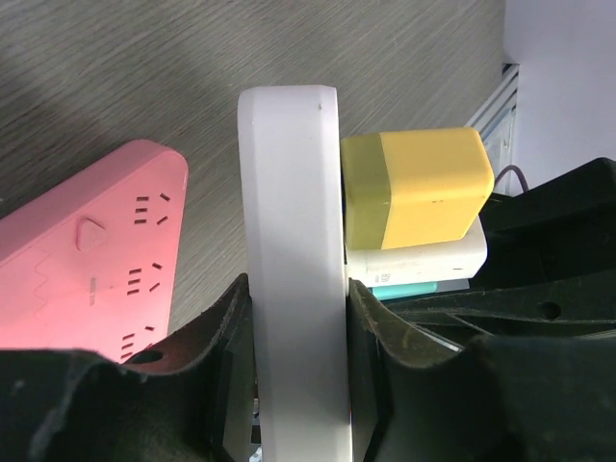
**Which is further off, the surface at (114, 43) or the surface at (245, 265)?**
The surface at (245, 265)

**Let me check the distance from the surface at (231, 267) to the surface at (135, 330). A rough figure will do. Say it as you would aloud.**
Ninety-seven millimetres

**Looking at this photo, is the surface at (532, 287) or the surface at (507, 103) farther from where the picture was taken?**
The surface at (507, 103)

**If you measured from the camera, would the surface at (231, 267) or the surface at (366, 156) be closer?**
The surface at (366, 156)

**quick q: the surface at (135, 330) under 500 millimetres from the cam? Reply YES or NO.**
YES

